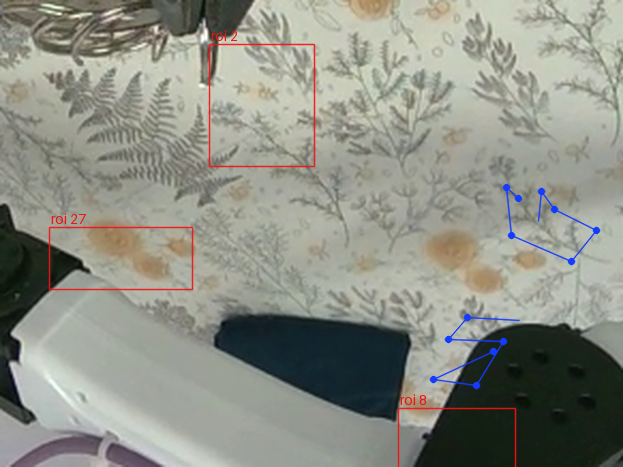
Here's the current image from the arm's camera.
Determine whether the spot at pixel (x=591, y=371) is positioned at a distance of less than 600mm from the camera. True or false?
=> True.
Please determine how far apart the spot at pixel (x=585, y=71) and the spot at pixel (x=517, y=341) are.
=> Roughly 240mm.
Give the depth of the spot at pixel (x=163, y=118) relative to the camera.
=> Roughly 582mm.
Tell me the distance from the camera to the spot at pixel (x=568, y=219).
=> Roughly 618mm.
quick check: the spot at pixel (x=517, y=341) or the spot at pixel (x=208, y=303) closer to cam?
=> The spot at pixel (x=517, y=341).
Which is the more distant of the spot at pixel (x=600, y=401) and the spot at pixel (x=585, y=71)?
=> The spot at pixel (x=585, y=71).
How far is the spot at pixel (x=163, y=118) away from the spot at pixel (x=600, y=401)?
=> Roughly 353mm.
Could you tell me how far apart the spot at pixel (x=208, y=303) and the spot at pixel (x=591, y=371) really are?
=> Roughly 422mm.
